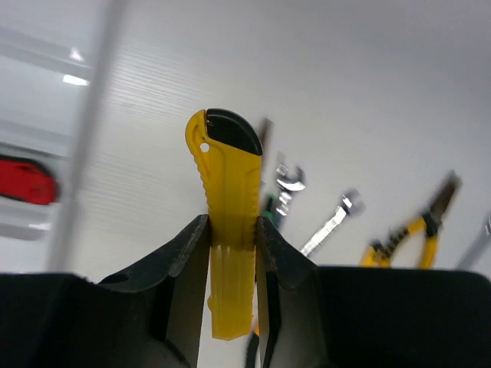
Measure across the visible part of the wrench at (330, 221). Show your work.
Physical size ≈ 9.2 cm
Edge pixels: (302, 247), (358, 197)
Apparent size = √((358 − 302)² + (247 − 197)²) = 75 px
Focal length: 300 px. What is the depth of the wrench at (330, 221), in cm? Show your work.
Distance = focal length × physical size / apparent size = 300 × 9.2 / 75 = 36.8 cm
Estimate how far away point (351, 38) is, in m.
0.344
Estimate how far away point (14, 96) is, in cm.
27.5
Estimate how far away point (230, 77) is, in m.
0.319
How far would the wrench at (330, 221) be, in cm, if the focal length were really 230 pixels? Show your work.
Distance = focal length × physical size / apparent size = 230 × 9.2 / 75 = 28.2 cm
